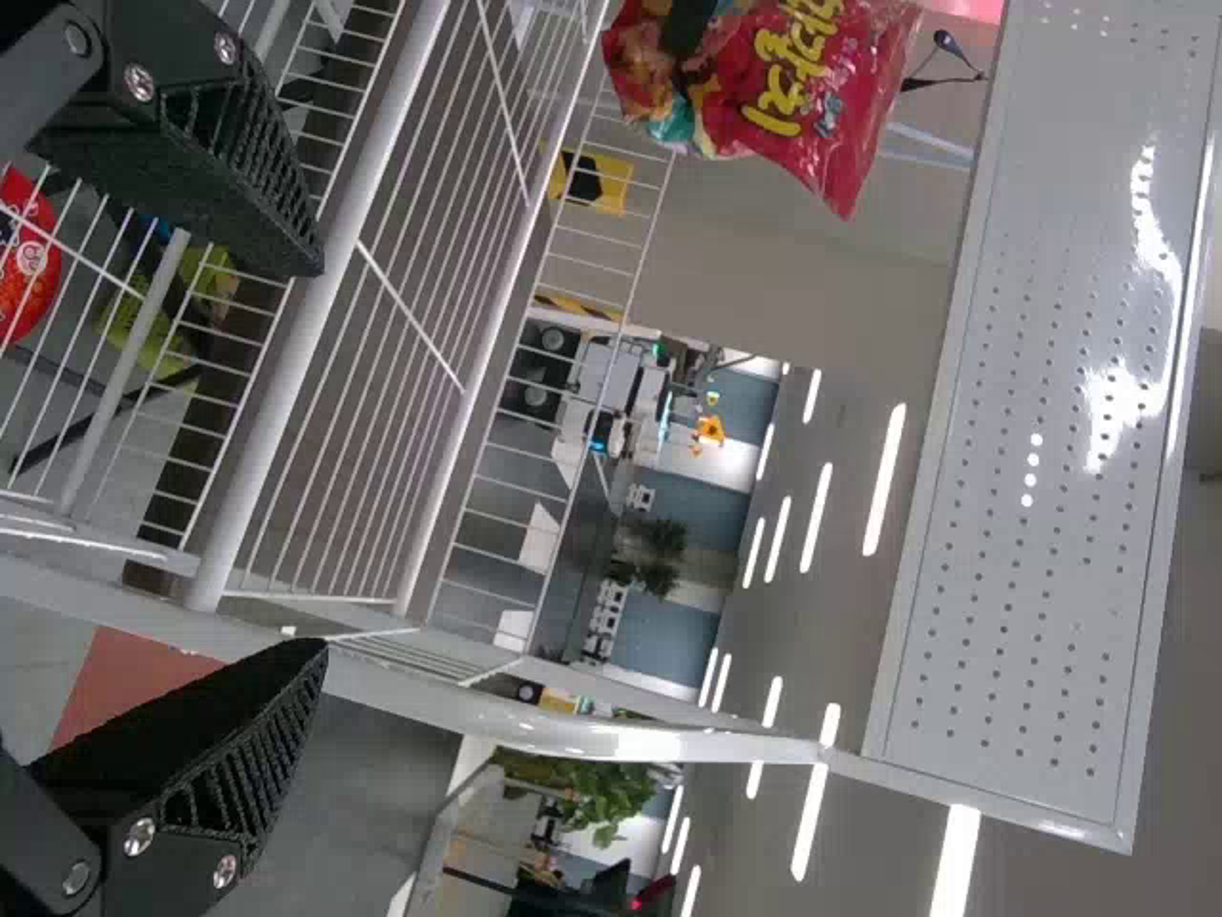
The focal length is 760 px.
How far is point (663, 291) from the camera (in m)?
2.191
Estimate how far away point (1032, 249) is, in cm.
59.7
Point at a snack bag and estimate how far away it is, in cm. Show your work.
Pixel: (799, 90)
Edges: (721, 49), (886, 114)
Size in the image = √((886 − 721)² + (114 − 49)²) = 177 px
True size ≈ 12.3 cm
Distance = focal length × true size ÷ size in the image = 760 × 12.3 ÷ 177 = 52.8 cm
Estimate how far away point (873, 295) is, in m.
1.866
